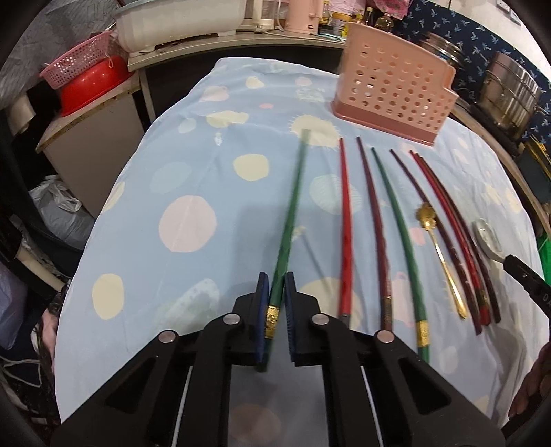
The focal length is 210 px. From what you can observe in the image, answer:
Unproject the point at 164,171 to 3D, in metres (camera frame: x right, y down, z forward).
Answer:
(-0.106, -0.050, 0.179)

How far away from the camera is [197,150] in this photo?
0.20 m

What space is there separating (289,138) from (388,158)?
4.85 inches

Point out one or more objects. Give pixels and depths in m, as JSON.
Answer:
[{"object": "dotted cloth", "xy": [179, 179], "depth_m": 0.174}, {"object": "slim green chopstick", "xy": [289, 220], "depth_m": 0.162}]

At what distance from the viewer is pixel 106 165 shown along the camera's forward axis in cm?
47.8

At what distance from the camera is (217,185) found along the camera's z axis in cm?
17.3

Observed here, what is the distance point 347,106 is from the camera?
0.25 meters

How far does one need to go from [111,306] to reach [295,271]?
0.441ft

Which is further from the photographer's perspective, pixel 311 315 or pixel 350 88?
pixel 350 88

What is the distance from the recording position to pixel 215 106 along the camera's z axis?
252 millimetres

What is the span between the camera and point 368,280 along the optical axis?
13.9cm

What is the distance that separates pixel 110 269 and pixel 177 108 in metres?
0.23

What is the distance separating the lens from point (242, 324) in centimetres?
7.7

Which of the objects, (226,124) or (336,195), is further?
(226,124)

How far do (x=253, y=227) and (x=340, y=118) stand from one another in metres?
0.22

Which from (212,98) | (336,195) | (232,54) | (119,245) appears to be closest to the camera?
(119,245)

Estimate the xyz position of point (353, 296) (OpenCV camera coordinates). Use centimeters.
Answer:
(5.3, 5.0, 13.1)

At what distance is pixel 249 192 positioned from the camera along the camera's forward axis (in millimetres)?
173
